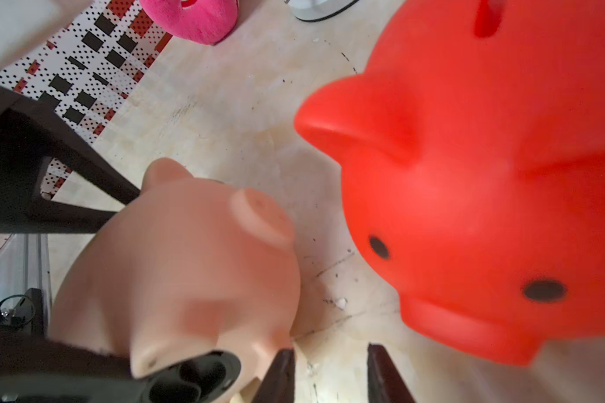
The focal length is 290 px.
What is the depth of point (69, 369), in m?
0.087
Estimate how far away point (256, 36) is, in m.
0.335
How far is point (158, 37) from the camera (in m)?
0.506
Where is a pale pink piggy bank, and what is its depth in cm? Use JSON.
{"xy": [182, 283], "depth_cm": 10.8}
